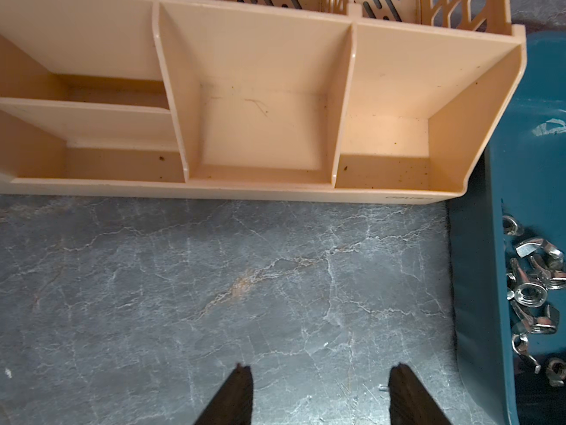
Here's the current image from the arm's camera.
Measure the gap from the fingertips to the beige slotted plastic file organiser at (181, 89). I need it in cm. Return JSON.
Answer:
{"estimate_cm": 13.6}
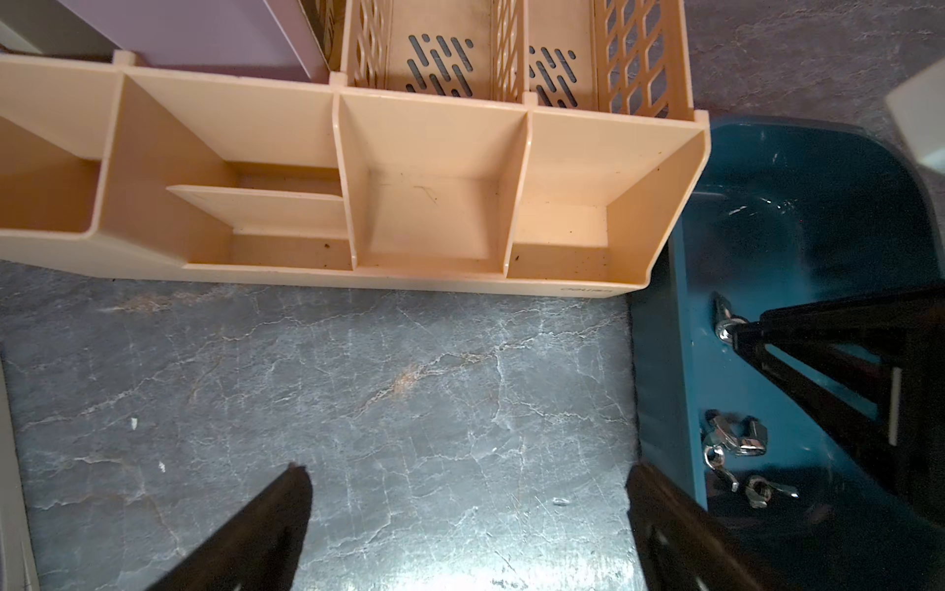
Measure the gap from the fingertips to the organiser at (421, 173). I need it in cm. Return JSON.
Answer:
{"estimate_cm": 15.3}
